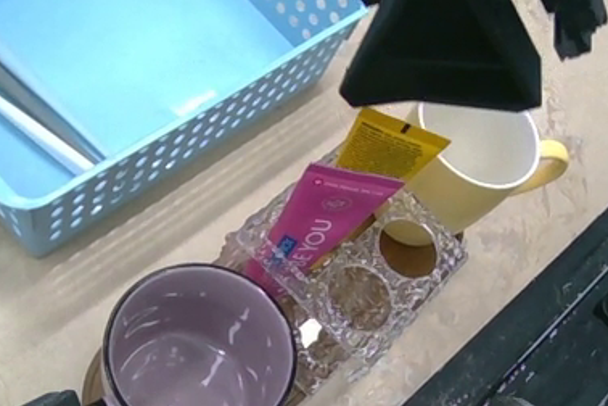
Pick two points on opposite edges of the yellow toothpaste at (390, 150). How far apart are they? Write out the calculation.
Actual span ≈ 4.0 cm
Edges: (349, 135), (425, 163)
Span in pixels = √((425 − 349)² + (163 − 135)²) = 81 px
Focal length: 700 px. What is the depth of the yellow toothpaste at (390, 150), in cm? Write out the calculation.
Depth = focal length × actual span ÷ span in pixels = 700 × 4.0 ÷ 81 = 34.6 cm
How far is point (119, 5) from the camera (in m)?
0.517
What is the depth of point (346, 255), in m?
0.371
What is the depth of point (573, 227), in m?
0.585
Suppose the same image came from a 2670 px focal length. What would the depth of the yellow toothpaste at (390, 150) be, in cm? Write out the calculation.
Depth = focal length × actual span ÷ span in pixels = 2670 × 4.0 ÷ 81 = 131.9 cm
